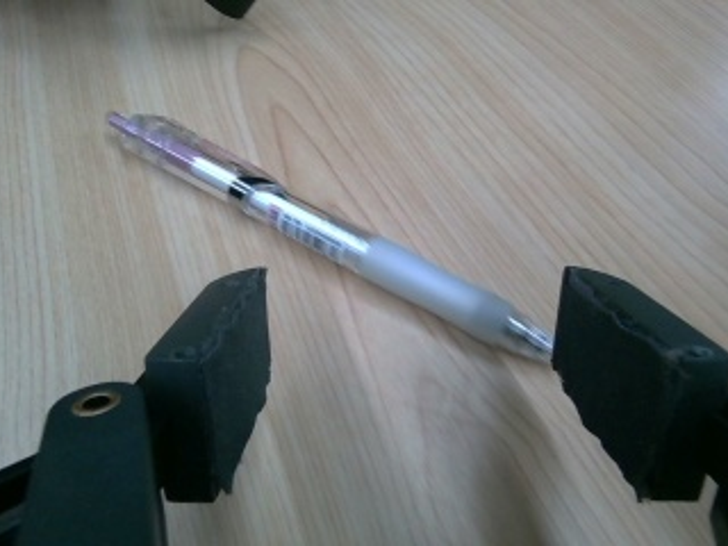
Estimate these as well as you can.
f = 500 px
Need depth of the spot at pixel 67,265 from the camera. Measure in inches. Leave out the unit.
5.2
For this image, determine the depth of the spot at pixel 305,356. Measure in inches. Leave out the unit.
4.7
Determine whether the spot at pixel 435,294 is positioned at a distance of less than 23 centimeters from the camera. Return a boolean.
True
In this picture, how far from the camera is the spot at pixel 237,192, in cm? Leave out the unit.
13.9
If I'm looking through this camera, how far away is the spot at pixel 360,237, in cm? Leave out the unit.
13.0
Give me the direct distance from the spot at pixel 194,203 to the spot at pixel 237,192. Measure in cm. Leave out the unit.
1.5
